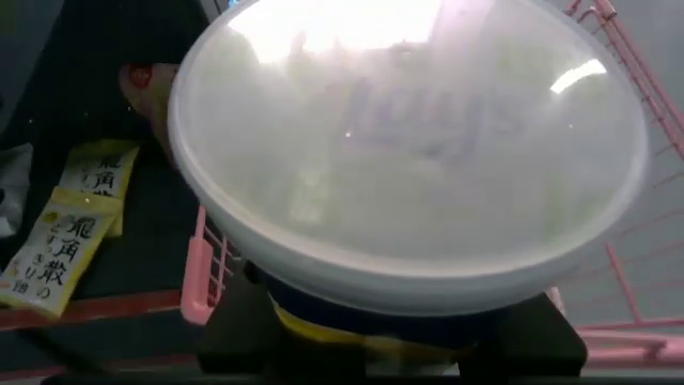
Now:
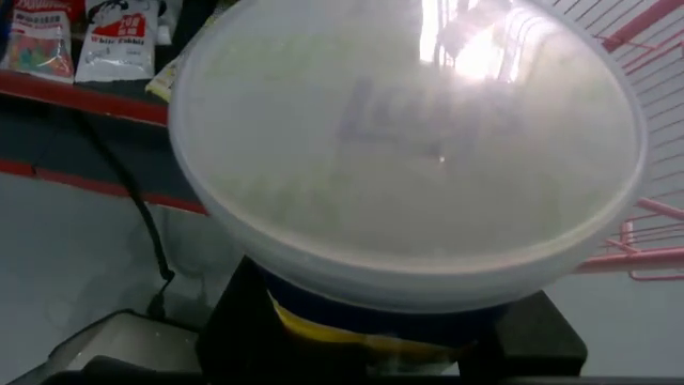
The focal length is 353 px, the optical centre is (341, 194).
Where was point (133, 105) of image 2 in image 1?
out of view
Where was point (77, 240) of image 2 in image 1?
out of view
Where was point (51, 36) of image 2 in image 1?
out of view
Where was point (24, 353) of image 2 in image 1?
out of view
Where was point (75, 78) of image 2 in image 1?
out of view
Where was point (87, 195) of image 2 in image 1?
out of view
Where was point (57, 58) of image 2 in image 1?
out of view
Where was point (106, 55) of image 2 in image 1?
out of view
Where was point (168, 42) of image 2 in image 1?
[12, 231]
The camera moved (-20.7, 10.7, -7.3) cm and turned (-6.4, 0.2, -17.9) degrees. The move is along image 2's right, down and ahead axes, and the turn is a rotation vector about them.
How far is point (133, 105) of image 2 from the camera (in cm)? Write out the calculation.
Match in image 1: out of view, so can't triangulate
Depth by eye ≈ 61.9 cm
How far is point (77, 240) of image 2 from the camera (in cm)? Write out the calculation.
Match in image 1: out of view, so can't triangulate
Depth by eye ≈ 100.8 cm
